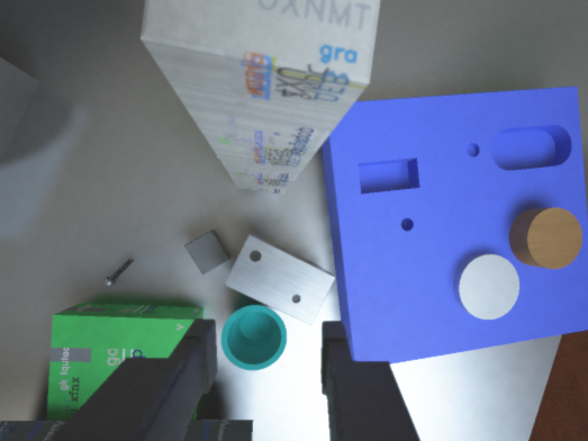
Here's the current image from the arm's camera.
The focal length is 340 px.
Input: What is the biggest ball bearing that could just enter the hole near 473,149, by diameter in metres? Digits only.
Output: 0.011
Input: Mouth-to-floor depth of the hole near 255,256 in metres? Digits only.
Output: 0.009
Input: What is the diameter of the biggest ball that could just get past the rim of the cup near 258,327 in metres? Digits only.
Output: 0.037
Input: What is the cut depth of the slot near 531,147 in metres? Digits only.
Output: 0.015
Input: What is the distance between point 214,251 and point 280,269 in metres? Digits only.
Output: 0.058
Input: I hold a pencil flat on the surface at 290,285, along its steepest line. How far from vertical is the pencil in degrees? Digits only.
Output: 90
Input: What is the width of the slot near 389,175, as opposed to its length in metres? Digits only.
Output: 0.022
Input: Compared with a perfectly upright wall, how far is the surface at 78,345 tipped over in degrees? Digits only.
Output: 90
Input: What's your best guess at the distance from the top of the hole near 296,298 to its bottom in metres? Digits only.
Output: 0.006
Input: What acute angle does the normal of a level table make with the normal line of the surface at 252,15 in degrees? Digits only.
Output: 0
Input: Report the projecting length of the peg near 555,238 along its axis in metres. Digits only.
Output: 0.019
